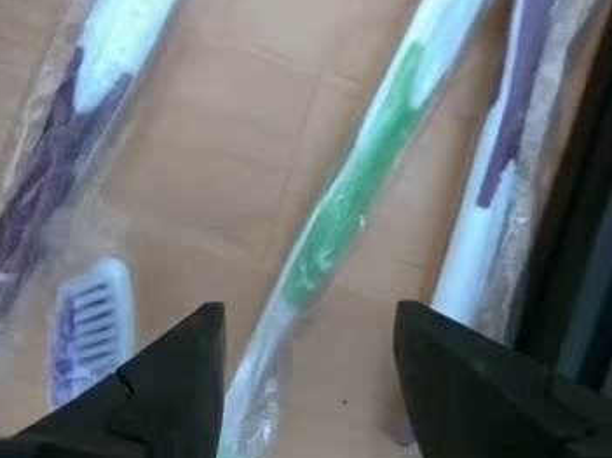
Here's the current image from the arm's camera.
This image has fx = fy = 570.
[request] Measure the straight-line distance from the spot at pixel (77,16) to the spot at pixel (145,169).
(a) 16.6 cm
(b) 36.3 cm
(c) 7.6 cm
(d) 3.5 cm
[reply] (d) 3.5 cm
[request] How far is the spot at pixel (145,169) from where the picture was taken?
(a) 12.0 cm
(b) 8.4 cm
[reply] (a) 12.0 cm
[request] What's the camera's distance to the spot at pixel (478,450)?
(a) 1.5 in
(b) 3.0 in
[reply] (b) 3.0 in
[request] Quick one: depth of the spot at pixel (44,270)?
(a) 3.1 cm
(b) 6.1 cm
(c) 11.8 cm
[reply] (c) 11.8 cm
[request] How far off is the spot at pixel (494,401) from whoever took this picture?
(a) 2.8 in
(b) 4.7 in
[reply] (a) 2.8 in
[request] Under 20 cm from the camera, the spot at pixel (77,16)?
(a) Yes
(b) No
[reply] (a) Yes
